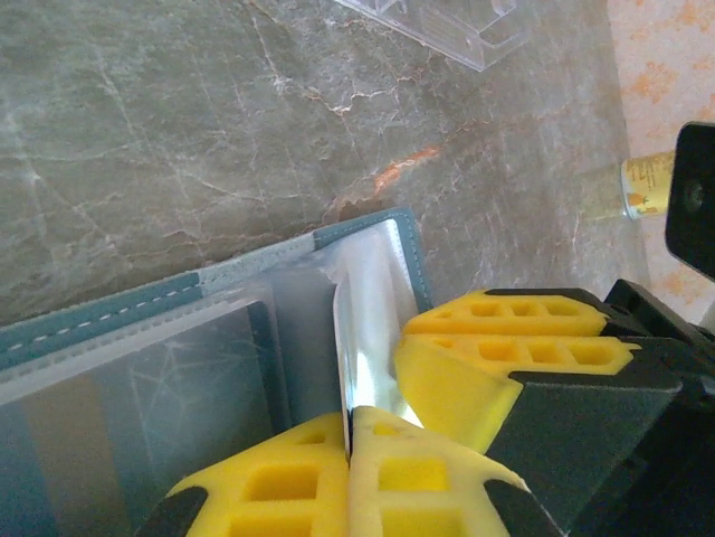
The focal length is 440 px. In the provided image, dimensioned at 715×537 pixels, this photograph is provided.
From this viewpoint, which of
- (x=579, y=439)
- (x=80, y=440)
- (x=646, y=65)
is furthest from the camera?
(x=646, y=65)

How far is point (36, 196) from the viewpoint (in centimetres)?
8.3

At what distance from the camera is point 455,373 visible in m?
0.12

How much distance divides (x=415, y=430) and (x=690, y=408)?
0.08 metres

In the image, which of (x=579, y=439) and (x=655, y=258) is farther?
(x=655, y=258)

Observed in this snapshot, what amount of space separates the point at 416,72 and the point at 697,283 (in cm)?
60.6

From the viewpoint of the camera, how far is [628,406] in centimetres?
10.5

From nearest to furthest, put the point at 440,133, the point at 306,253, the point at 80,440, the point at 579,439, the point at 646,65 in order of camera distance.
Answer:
the point at 80,440
the point at 579,439
the point at 306,253
the point at 440,133
the point at 646,65

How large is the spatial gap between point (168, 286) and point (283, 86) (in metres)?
0.07

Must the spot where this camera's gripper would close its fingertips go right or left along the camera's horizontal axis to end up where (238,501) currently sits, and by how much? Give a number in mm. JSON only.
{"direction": "left", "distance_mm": 17}

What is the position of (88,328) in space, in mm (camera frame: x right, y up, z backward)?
(-52, -12, -86)

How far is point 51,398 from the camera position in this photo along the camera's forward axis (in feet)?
0.27

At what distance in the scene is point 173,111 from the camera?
4.17 inches

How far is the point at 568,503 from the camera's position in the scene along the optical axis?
0.12m

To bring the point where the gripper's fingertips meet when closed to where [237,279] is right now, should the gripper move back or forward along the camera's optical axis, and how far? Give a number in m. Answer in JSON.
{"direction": "forward", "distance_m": 0.020}

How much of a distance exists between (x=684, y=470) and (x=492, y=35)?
9.73 inches

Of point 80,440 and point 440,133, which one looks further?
point 440,133

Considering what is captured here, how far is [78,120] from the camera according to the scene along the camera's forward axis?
3.54 inches

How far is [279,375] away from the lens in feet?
0.39

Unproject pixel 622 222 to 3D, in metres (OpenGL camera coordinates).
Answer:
(0.306, 0.054, -0.493)

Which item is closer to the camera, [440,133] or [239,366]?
[239,366]

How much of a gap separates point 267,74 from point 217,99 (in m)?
0.02

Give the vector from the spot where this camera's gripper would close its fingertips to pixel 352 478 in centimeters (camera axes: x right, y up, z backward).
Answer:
(-0.1, 0.4, 2.9)

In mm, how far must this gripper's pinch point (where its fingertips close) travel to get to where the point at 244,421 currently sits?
33

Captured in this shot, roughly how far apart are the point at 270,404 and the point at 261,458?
0.150ft

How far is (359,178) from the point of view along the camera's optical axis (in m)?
0.15

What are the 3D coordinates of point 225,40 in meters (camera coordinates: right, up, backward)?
(-0.035, 0.063, -0.120)
